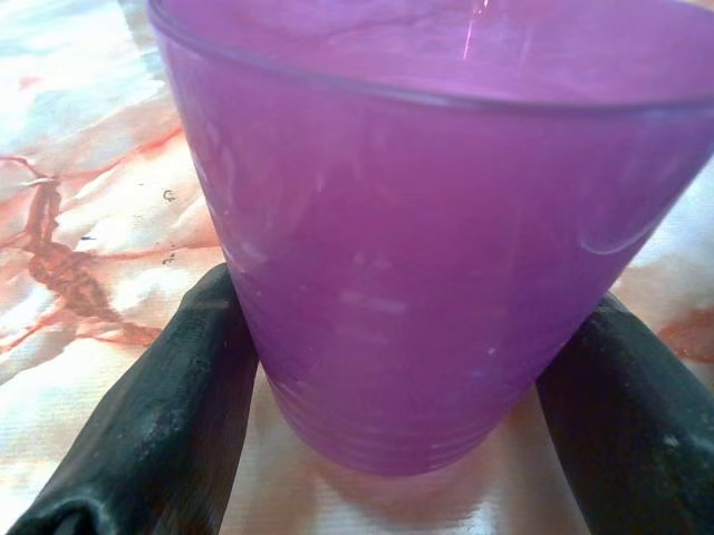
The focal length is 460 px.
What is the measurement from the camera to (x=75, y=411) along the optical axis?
0.342ft

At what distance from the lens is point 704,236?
13.1 centimetres

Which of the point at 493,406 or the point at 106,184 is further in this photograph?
the point at 106,184

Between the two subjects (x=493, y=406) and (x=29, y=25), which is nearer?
(x=493, y=406)

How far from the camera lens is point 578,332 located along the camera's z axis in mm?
71

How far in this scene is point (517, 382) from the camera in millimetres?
77

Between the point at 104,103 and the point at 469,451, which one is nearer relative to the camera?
the point at 469,451

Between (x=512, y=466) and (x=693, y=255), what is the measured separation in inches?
3.40

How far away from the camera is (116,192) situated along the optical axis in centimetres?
16.6

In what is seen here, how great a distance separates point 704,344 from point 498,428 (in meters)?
0.06

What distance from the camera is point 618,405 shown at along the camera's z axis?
62 millimetres

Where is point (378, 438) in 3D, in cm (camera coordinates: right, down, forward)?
(0.3, 3.0, 7.8)

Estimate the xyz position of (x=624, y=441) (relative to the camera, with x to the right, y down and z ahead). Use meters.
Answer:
(0.036, 0.024, 0.061)

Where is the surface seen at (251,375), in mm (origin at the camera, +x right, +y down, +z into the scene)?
(-20, 21, 84)

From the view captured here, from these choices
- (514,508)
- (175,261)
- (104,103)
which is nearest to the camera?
(514,508)

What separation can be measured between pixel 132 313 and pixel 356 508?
8.2 cm

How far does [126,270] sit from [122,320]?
0.02m

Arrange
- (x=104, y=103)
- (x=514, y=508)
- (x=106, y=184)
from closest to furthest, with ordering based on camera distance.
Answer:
(x=514, y=508)
(x=106, y=184)
(x=104, y=103)

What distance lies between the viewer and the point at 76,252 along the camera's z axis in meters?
0.14

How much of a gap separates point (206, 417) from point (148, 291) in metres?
0.08

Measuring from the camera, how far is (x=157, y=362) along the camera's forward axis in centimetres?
6.2

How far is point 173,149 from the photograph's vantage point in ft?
0.60

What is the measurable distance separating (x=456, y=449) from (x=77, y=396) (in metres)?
0.09
